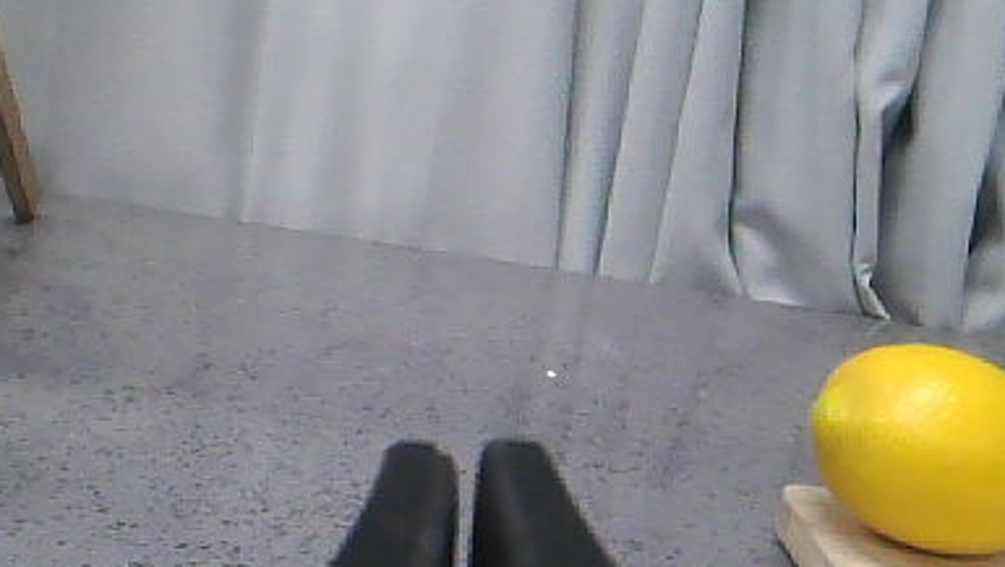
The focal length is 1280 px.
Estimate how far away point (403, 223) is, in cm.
78.3
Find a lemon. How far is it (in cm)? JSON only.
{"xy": [941, 448], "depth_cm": 38.8}
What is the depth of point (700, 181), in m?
0.768
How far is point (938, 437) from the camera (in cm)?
38.8
